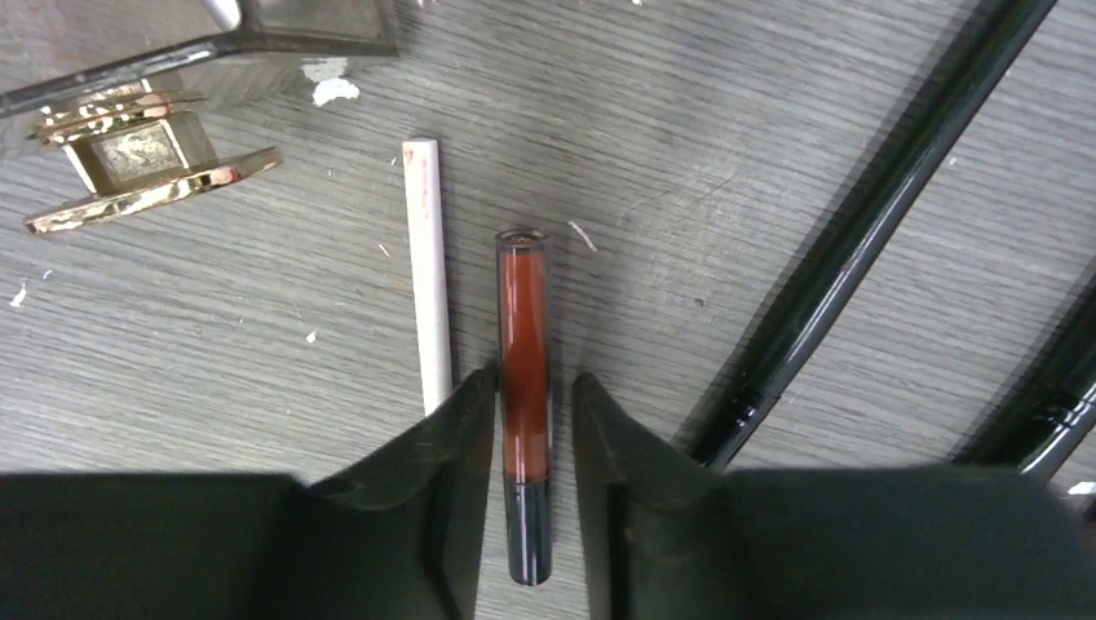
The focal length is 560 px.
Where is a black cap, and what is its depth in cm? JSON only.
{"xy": [526, 496], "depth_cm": 14.7}
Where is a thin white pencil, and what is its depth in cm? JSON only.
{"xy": [420, 149], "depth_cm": 12.4}
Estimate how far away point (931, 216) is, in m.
0.128
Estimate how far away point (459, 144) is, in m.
0.127
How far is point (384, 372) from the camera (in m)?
0.151
